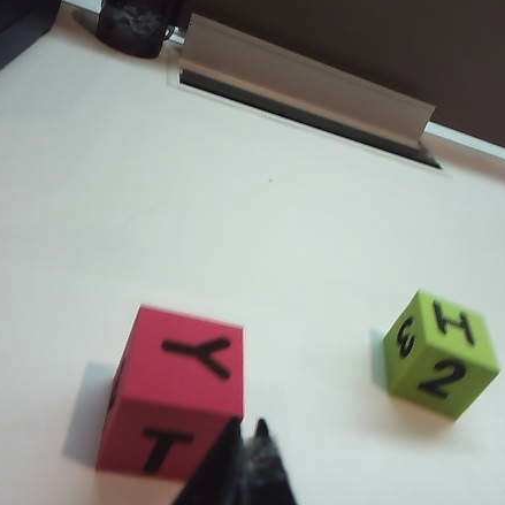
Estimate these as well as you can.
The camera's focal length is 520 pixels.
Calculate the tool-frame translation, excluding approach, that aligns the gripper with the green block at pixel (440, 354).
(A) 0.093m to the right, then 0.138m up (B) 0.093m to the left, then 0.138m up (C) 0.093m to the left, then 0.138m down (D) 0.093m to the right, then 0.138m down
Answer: D
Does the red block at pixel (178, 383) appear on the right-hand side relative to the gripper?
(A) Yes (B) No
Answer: B
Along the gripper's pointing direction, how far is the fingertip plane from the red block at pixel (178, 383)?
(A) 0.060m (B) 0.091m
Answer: B
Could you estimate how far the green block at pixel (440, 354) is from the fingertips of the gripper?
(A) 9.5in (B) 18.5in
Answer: A
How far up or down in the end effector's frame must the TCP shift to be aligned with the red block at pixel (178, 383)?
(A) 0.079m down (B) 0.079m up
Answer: A
